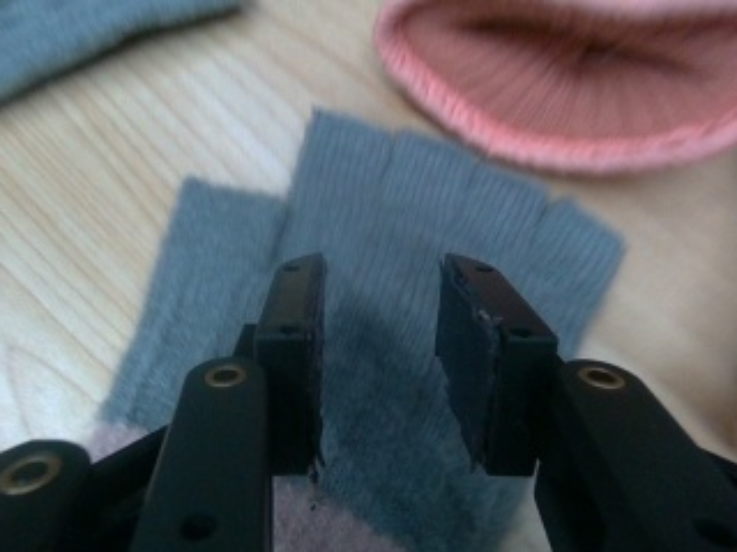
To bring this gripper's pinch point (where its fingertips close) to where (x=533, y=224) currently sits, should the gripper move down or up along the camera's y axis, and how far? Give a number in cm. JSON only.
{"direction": "up", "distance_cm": 2.0}

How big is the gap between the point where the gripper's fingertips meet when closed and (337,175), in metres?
0.044

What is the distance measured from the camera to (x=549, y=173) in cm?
15.5

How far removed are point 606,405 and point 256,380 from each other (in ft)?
0.148

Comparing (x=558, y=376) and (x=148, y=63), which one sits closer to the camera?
(x=558, y=376)

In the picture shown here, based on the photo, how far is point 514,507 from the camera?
0.335ft

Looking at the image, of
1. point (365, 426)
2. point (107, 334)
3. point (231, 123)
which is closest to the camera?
point (365, 426)

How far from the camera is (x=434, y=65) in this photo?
0.142m

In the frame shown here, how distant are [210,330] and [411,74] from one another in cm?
9.1

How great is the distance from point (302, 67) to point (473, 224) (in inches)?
3.07

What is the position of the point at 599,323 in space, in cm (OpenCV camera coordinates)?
(6.2, 1.3, 14.0)

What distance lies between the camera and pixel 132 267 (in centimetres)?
13.0

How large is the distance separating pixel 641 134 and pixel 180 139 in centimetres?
12.8

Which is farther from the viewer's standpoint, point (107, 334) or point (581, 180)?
point (581, 180)

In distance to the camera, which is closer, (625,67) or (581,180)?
(625,67)

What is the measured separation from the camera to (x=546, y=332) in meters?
0.074

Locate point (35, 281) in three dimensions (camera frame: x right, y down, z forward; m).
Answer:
(-0.087, 0.002, 0.125)

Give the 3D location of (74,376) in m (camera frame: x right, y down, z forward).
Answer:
(-0.072, 0.025, 0.118)

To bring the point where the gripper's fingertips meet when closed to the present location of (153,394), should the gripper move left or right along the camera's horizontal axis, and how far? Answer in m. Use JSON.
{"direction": "left", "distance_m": 0.053}

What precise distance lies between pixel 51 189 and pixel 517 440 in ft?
0.445

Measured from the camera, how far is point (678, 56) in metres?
0.128

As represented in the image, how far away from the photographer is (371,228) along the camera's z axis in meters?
0.123

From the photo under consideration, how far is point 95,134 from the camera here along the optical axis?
0.143 m

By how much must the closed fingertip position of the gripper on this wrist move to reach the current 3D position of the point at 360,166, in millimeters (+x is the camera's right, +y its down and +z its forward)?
(-3, -37, 28)

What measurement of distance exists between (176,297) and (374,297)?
0.053 m

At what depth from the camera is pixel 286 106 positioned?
155 mm

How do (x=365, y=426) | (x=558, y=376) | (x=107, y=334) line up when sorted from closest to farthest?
1. (x=558, y=376)
2. (x=365, y=426)
3. (x=107, y=334)
